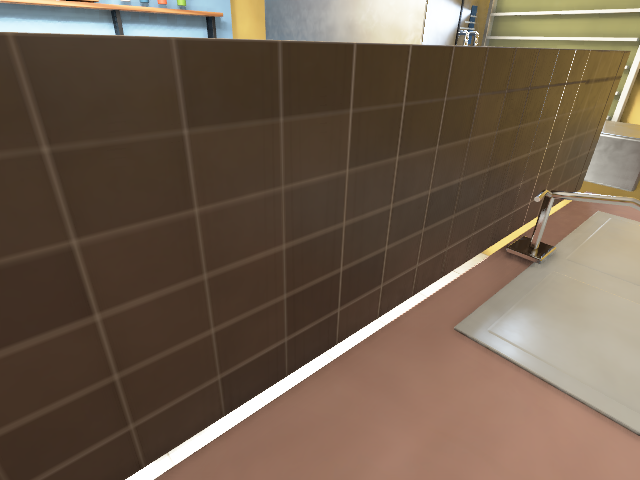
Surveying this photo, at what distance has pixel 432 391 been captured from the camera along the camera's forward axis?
0.740m

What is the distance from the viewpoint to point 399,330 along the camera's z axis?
895 millimetres

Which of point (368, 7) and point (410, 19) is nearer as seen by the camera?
point (410, 19)

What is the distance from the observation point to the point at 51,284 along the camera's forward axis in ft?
1.337

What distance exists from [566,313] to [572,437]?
379 mm

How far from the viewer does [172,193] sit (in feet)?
1.514

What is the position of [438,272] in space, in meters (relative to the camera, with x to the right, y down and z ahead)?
(0.335, 0.092, 1.070)

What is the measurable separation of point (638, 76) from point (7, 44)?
287.6cm

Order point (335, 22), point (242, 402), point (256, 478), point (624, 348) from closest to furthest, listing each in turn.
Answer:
1. point (256, 478)
2. point (242, 402)
3. point (624, 348)
4. point (335, 22)

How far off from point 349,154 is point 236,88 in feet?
0.787

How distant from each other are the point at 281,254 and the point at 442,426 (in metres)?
0.419

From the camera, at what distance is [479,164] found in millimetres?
996

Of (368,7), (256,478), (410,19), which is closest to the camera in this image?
(256,478)

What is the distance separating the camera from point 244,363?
66.1 cm

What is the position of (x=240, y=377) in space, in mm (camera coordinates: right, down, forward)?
(-140, 242, 667)

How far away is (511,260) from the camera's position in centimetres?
120.3

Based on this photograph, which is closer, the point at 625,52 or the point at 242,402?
the point at 242,402

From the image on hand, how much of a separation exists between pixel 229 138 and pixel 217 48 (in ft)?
0.338

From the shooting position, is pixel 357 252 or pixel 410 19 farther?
pixel 410 19

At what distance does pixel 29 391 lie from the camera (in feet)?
1.420

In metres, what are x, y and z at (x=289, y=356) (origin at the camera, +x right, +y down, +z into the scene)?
(-0.060, 0.228, 0.742)

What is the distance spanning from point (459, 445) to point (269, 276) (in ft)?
1.412

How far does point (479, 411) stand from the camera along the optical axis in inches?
27.65
